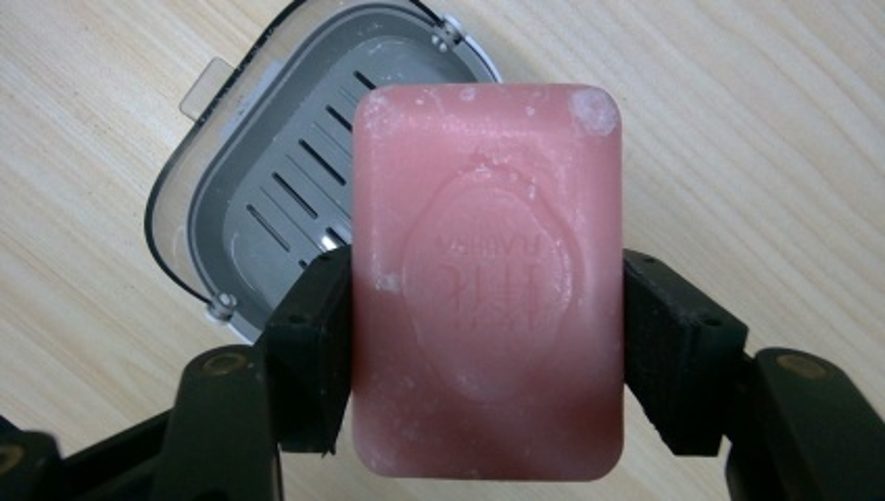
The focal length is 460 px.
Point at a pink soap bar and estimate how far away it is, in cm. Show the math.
Pixel: (489, 276)
Edge pixels: (355, 281), (620, 281)
Size in pixels = 620 - 355 = 265 px
Physical size ~ 4.9 cm
Distance = focal length * physical size / size in pixels = 460 * 4.9 / 265 = 8.5 cm
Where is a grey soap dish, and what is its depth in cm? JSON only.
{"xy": [249, 207], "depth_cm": 17.8}
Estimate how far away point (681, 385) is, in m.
0.071
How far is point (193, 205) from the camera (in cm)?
16.7
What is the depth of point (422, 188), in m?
0.082
